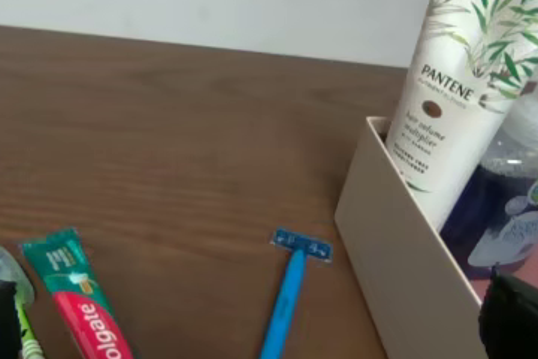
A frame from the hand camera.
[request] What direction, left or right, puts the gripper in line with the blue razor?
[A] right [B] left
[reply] [A]
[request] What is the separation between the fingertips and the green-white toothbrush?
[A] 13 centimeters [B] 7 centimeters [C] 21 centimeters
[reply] [C]
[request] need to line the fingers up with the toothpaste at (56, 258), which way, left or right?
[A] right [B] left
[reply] [B]
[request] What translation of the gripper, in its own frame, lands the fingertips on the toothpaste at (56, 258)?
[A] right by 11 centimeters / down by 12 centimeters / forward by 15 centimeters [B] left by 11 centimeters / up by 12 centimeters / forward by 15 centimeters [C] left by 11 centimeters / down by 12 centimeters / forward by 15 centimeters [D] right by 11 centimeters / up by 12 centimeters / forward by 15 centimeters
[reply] [C]
